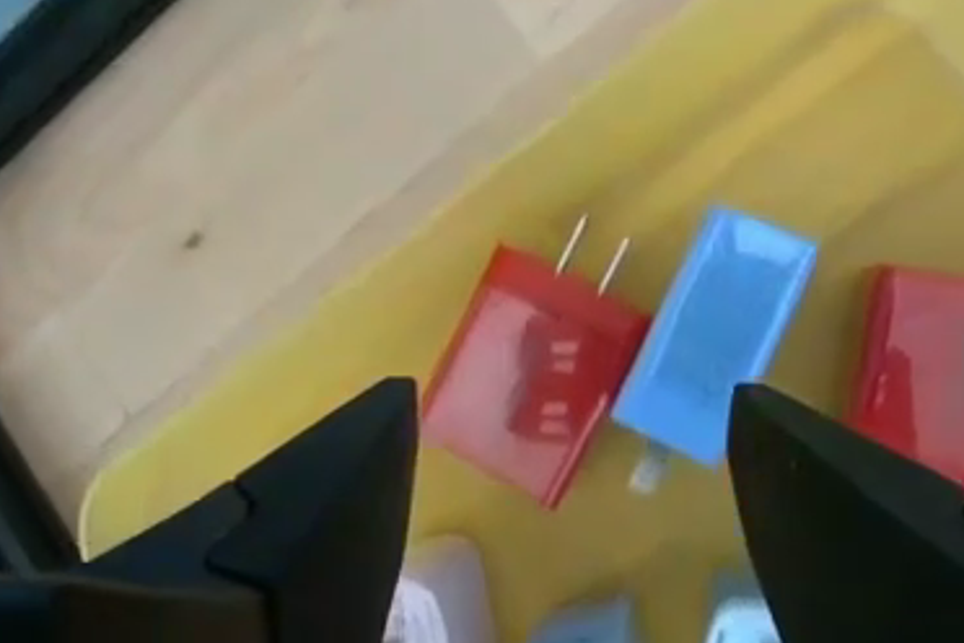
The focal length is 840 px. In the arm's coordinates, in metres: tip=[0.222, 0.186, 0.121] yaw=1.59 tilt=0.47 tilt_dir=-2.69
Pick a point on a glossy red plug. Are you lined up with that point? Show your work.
Glossy red plug: pixel (545, 343)
Going straight down, the gripper lands at: (617, 381)
Gap right in the image ≈ -0.019 m
Gap up in the image ≈ 0.008 m
Image right, in the arm's axes = (cos(yaw), sin(yaw)) = (cos(1.59), sin(1.59)) = (-0.019, 1.000)
Image up, in the arm's axes = (-sin(yaw), cos(yaw)) = (-1.000, -0.019)
Move = gap right × image right + gap up × image up = -0.019 × (-0.019, 1.000) + 0.008 × (-1.000, -0.019) = (-0.008, -0.019) m
Goal = tip + move = (0.222, 0.186) + (-0.008, -0.019) = (0.214, 0.167) m
Length of the move = √((-0.008)² + (-0.019)²) = 0.021 m
Lined up (within 0.02 m)? 0.021 ≥ 0.02, so no
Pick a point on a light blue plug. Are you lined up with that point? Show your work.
Light blue plug: pixel (747, 270)
Going straight down, the gripper lands at: (617, 381)
Gap right in the image ≈ 0.029 m
Gap up in the image ≈ 0.024 m
Image right, in the arm's axes = (cos(yaw), sin(yaw)) = (cos(1.59), sin(1.59)) = (-0.019, 1.000)
Image up, in the arm's axes = (-sin(yaw), cos(yaw)) = (-1.000, -0.019)
Move = gap right × image right + gap up × image up = 0.029 × (-0.019, 1.000) + 0.024 × (-1.000, -0.019) = (-0.025, 0.029) m
Goal = tip + move = (0.222, 0.186) + (-0.025, 0.029) = (0.197, 0.215) m
Length of the move = √((-0.025)² + 0.029²) = 0.038 m
Lined up (within 0.02 m)? 0.038 ≥ 0.02, so no
